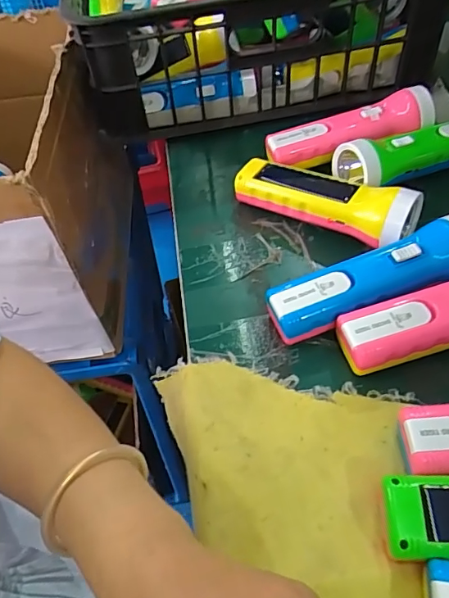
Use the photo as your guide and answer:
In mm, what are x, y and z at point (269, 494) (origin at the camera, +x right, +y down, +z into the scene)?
(28, 119, 290)

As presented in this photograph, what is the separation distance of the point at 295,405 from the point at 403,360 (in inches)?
3.21

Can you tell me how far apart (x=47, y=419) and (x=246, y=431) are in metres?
0.13

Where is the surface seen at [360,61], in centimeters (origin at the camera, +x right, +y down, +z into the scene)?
(14.5, -25.3, 50.8)

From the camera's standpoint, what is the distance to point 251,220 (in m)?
0.45

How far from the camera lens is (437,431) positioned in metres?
0.28

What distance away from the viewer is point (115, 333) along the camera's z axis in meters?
0.56

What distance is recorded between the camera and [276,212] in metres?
0.44

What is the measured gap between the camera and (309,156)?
465 mm

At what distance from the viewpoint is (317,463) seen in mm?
302

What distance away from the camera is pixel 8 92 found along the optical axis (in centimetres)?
67.1

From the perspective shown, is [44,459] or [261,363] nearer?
[44,459]

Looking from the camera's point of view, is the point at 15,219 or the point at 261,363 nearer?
the point at 261,363

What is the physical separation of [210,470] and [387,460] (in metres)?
0.11

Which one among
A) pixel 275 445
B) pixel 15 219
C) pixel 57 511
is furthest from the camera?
pixel 15 219

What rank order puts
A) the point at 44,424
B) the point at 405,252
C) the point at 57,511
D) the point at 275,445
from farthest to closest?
the point at 405,252
the point at 275,445
the point at 44,424
the point at 57,511

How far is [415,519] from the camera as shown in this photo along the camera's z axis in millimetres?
248

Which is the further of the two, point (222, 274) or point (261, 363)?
point (222, 274)

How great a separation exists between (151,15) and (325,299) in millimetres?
304

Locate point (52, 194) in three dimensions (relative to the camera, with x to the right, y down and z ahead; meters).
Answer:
(-0.149, -0.091, 0.415)

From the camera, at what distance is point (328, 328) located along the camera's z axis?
1.150ft

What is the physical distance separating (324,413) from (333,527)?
71 mm

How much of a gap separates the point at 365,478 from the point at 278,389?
0.08m
